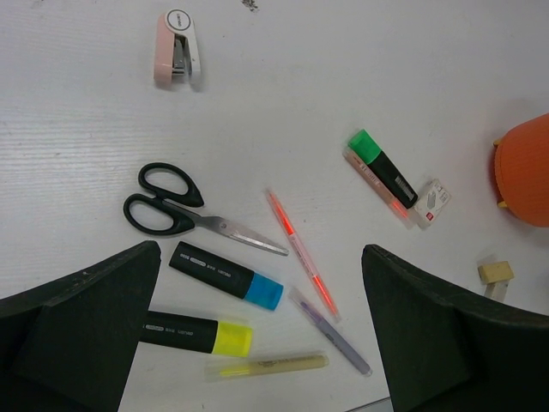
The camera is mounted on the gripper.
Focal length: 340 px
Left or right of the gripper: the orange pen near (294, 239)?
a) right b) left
a
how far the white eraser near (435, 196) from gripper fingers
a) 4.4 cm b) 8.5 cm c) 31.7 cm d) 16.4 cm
c
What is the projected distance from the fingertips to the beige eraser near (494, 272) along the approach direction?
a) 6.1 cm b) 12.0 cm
b
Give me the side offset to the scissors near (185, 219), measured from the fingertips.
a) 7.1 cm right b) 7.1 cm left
b
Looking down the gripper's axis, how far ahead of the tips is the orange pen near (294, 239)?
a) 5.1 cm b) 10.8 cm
b
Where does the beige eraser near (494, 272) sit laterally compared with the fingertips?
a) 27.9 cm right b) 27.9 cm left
a
